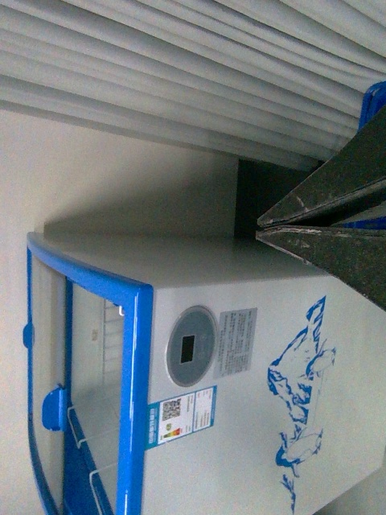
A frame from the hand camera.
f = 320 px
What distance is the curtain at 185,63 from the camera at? 516 mm
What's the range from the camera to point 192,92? 610 mm
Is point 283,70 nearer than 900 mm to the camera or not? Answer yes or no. Yes
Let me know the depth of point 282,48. 499 mm
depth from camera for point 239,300 472 mm
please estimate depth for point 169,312 408 mm
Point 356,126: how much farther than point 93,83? 266 mm
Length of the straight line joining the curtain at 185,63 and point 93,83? 177 mm
